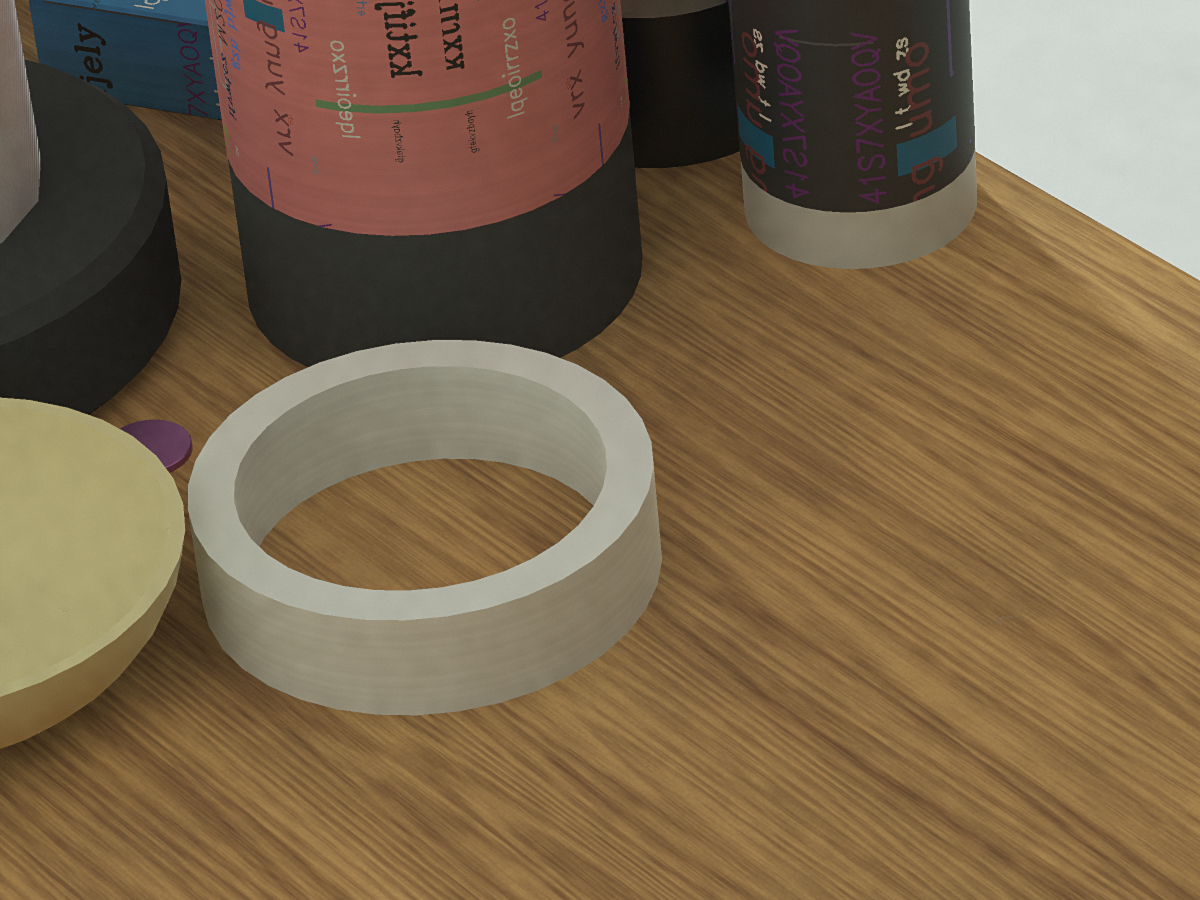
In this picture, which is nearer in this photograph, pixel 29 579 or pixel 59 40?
pixel 29 579

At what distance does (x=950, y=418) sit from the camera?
3.689ft

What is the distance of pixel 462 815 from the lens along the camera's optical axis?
1032 mm

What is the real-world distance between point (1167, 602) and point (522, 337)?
0.526 ft

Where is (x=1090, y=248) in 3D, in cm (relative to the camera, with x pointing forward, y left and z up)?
(117.1, -10.8, 4.4)

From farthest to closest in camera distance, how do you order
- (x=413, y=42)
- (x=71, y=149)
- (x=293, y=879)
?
(x=71, y=149)
(x=413, y=42)
(x=293, y=879)

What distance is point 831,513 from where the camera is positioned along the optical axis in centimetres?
110.1

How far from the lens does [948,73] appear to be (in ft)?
3.783

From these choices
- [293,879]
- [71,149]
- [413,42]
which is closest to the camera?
[293,879]

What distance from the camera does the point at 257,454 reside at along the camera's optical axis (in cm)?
109.9

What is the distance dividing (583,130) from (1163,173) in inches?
55.26

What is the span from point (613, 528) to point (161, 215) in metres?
0.151

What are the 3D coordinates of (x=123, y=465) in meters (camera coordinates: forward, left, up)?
(1.086, 0.097, -0.003)

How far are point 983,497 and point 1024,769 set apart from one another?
88 mm

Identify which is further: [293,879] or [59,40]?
[59,40]

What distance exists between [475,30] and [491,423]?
8.3cm

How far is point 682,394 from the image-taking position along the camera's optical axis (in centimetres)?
113.9

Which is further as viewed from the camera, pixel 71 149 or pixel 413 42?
pixel 71 149

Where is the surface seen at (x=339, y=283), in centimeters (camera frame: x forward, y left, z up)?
(113.7, 5.5, 3.5)

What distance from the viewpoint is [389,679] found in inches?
41.47

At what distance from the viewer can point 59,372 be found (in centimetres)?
113.2

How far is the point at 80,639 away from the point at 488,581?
89 millimetres

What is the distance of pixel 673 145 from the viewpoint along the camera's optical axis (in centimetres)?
120.6
